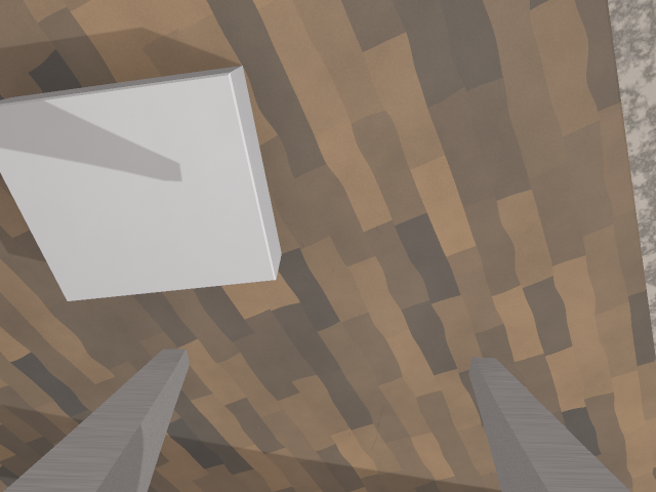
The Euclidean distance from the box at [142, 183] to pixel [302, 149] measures 7.3cm.
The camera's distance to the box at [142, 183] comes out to 18.1cm.
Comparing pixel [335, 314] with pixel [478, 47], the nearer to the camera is pixel [478, 47].
